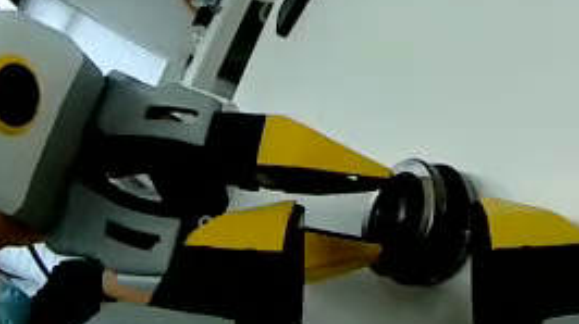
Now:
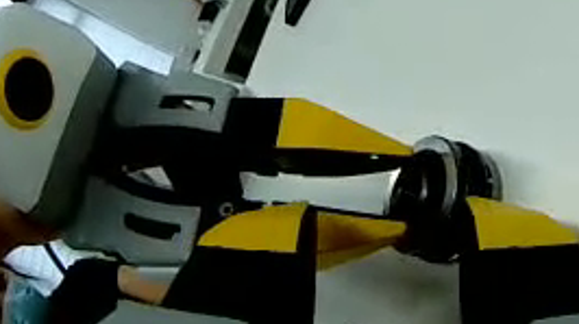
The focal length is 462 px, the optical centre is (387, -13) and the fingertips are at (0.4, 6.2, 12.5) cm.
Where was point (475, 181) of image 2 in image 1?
[453, 204]
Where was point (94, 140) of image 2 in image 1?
[79, 146]
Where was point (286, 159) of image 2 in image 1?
[266, 176]
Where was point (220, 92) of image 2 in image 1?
[204, 105]
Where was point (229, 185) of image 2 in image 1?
[213, 196]
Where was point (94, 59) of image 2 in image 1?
[81, 68]
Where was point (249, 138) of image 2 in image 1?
[230, 152]
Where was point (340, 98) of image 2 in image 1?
[324, 115]
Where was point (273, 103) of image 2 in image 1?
[255, 119]
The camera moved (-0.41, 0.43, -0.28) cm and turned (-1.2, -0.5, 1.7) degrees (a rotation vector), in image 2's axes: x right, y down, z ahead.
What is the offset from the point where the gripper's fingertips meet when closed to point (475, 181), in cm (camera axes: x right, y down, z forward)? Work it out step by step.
Match in image 1: (453, 204)
Lens distortion: too large to triangulate
Estimated depth ≈ 13.0 cm
Right of the camera ≈ 2.7 cm
Down from the camera ≈ 5.9 cm
From the fingertips = (right, down, depth) − fingertips = (2.7, 5.9, 13.0) − (0.4, 6.2, 12.5) = (2.3, -0.3, 0.5) cm
Would closing now pinch that exact spot? maybe
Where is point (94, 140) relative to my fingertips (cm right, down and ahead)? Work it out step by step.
Match in image 1: (79, 146)
Lens distortion: too large to triangulate
Estimated depth ≈ 14.3 cm
Right of the camera ≈ -11.1 cm
Down from the camera ≈ 5.8 cm
From the fingertips = (right, down, depth) − fingertips = (-11.1, 5.8, 14.3) − (0.4, 6.2, 12.5) = (-11.5, -0.4, 1.8) cm
Would closing now pinch that exact spot? no
